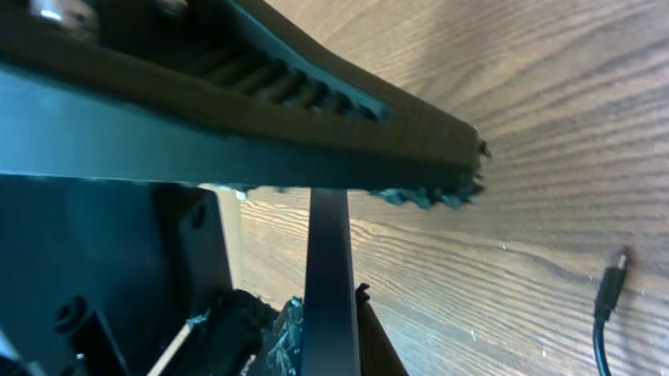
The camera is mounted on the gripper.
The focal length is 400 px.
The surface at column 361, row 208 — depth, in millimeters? About 412 mm from the camera.
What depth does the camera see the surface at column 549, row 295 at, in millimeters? Maybe 230 mm.
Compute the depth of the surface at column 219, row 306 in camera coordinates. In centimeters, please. Around 15.5 cm.
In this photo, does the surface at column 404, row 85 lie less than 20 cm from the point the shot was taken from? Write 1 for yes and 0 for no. 0
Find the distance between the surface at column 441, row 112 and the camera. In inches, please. Estimated at 2.6 in.
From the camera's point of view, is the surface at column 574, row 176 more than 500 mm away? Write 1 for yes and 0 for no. 0
